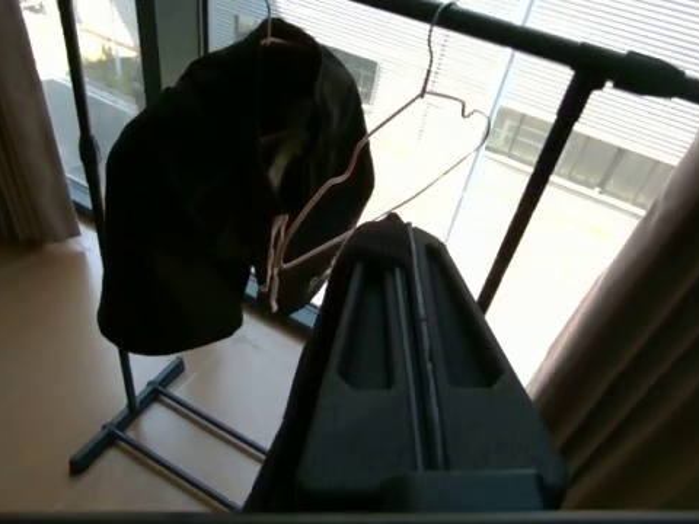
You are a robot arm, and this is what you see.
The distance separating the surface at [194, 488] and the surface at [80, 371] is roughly 1.7 feet.
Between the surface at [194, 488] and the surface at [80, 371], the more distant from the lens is the surface at [80, 371].
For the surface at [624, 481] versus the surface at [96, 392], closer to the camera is the surface at [624, 481].
